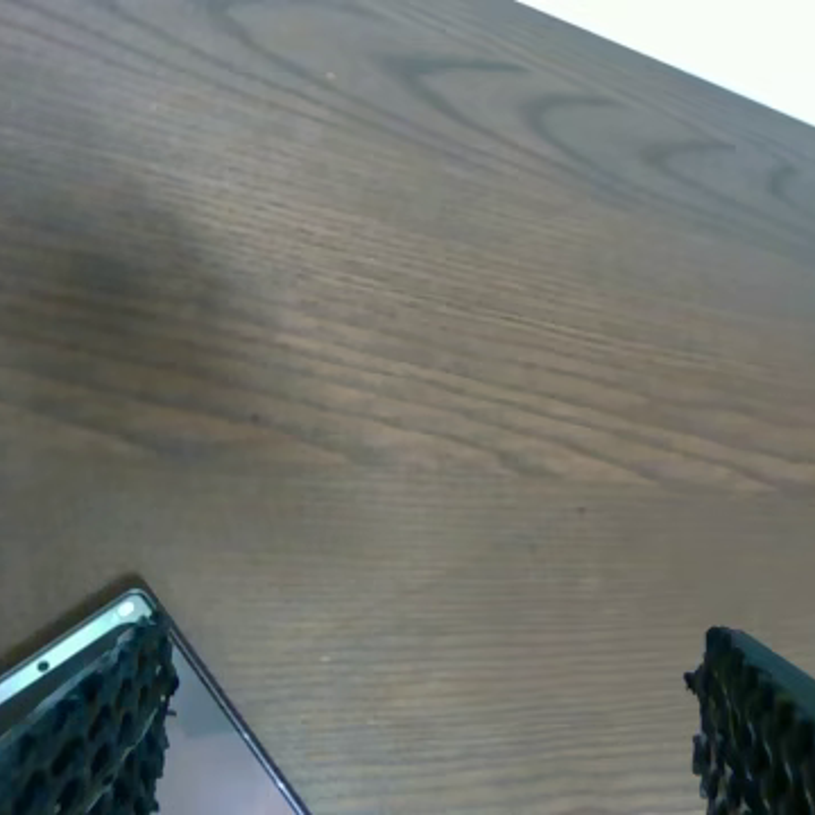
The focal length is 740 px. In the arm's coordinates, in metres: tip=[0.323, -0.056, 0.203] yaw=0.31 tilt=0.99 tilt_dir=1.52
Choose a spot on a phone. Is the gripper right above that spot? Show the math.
Phone: at (222, 779)
Spot straight below the gripper: (170, 721)
Gap right in the picture ~ 0.021 m
Gap up in the picture ~ -0.019 m
Picture right, in the arm's axes = (cos(yaw), sin(yaw)) = (cos(0.31), sin(0.31)) = (0.952, 0.305)
Picture up, in the arm's axes = (-sin(yaw), cos(yaw)) = (-0.305, 0.952)
Move = gap right * picture right + gap up * picture up = 0.021 * (0.952, 0.305) + (-0.019) * (-0.305, 0.952) = (0.026, -0.012) m
Target = tip + move = (0.323, -0.056) + (0.026, -0.012) = (0.349, -0.068) m
Length of the move = sqrt(0.026**2 + (-0.012)**2) = 0.029 m
Lined up (within 0.02 m)? 0.029 >= 0.02, so no
